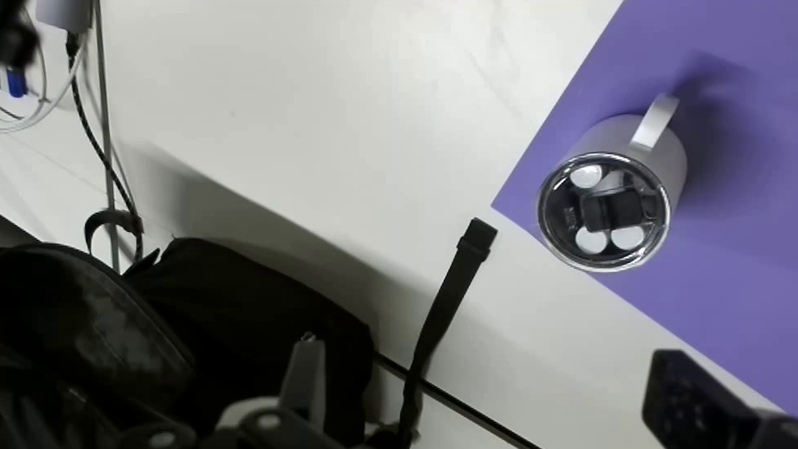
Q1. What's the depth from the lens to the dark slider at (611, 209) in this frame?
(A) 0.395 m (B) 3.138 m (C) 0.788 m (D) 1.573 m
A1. A

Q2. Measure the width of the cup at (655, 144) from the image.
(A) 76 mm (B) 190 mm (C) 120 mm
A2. A

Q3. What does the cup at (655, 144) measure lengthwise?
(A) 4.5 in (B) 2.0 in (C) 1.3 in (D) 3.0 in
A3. A

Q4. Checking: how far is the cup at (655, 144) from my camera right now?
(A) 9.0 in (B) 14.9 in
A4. B

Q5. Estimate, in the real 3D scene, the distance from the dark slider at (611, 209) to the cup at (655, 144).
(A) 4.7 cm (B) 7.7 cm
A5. A

